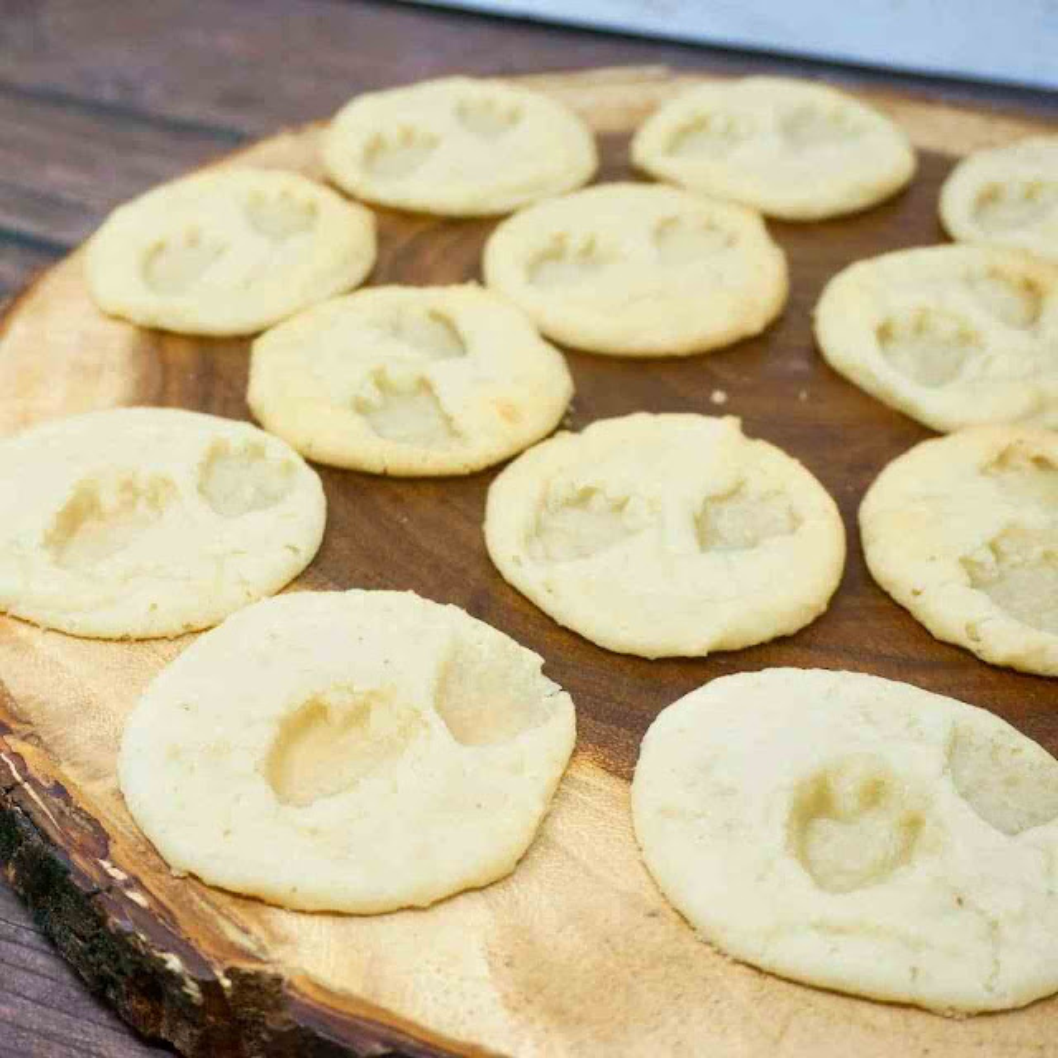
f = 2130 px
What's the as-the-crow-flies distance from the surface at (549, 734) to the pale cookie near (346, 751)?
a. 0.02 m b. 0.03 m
b
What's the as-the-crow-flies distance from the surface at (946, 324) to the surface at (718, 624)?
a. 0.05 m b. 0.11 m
b
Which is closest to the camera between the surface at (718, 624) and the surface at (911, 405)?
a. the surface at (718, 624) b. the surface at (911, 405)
a
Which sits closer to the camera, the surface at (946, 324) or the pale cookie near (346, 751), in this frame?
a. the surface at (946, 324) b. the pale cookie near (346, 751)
b
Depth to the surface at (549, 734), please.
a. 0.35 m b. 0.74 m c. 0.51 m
a
